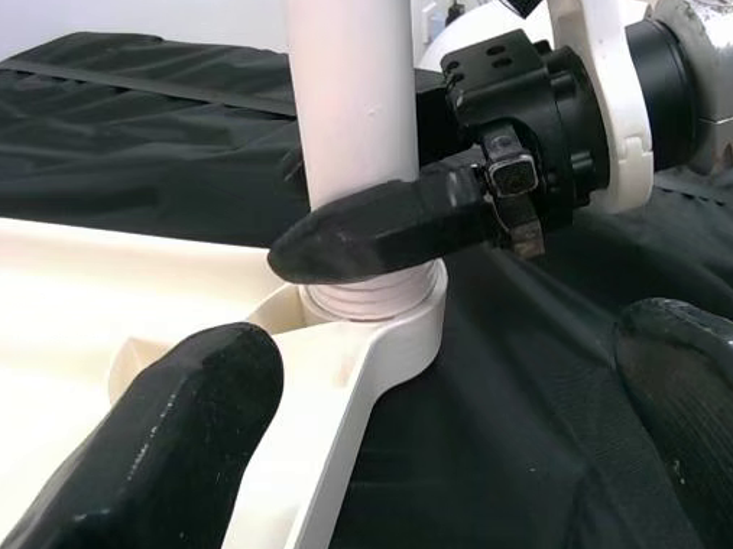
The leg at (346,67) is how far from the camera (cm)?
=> 17.8
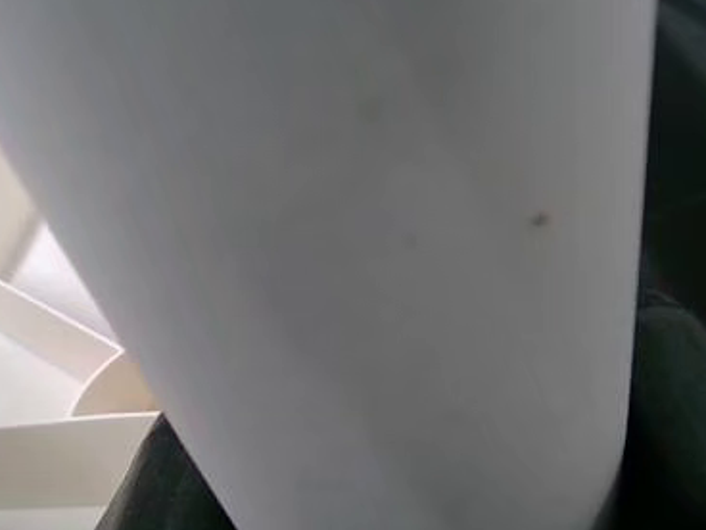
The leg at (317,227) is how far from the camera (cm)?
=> 5.8
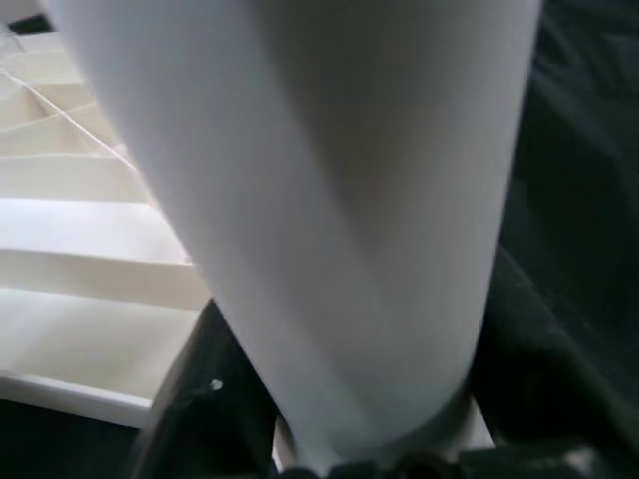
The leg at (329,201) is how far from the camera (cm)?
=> 5.1
